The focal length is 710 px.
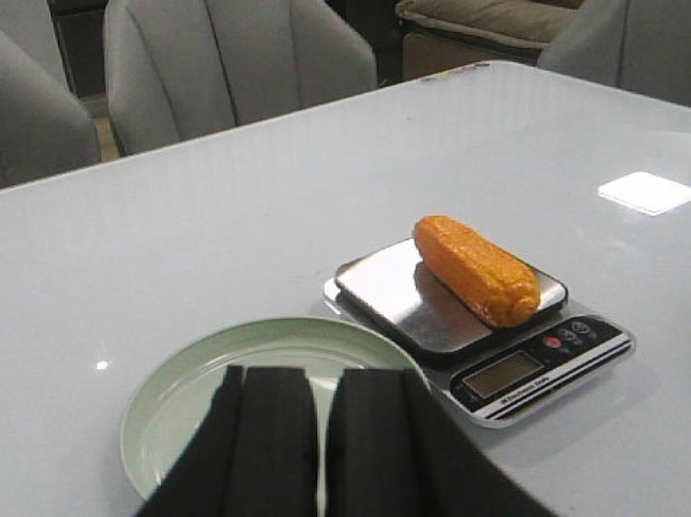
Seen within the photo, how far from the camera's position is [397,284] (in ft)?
1.804

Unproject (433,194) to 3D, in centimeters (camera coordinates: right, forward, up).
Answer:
(9.5, 76.8, 6.9)

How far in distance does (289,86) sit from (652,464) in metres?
1.005

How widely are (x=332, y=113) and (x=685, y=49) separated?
609mm

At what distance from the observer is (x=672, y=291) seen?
0.592 metres

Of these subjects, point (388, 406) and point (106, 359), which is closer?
point (388, 406)

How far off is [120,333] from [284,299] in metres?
0.138

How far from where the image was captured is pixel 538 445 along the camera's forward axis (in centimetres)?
45.4

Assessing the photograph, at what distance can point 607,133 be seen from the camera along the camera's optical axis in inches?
35.02

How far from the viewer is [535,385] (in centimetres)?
46.9

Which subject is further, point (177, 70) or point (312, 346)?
point (177, 70)

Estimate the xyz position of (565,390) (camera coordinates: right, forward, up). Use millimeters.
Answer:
(143, 468, -85)

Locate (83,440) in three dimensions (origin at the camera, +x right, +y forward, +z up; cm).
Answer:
(-17.5, 47.1, -12.2)

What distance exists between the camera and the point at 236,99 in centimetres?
128.5

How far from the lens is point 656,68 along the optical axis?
1.191m

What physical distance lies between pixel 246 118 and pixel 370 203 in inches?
24.03

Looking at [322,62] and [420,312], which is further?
[322,62]

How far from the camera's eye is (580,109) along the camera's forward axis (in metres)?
0.970

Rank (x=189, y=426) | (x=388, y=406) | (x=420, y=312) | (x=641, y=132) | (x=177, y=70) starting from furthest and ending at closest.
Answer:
1. (x=177, y=70)
2. (x=641, y=132)
3. (x=420, y=312)
4. (x=189, y=426)
5. (x=388, y=406)

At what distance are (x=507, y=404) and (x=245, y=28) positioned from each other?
0.985 m

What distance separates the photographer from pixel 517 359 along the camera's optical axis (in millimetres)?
491

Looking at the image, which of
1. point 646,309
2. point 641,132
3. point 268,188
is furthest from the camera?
point 641,132

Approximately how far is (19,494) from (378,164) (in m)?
0.543
